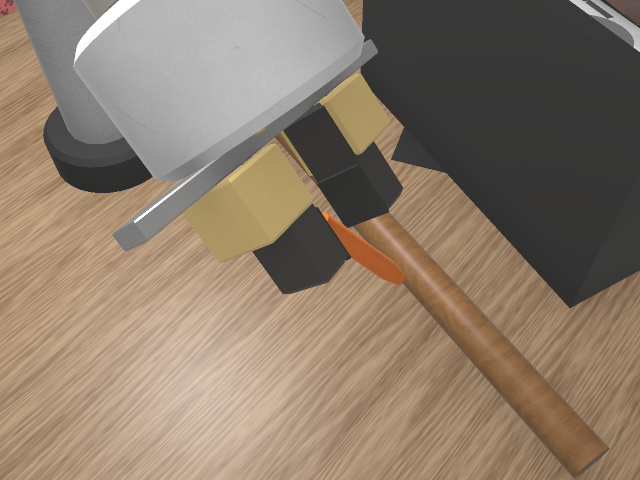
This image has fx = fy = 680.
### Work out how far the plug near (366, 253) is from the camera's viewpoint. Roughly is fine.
23 cm

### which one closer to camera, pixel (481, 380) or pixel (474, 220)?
pixel (481, 380)

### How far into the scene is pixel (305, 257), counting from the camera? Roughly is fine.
20 cm

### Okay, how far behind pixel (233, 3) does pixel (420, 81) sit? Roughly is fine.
31 cm

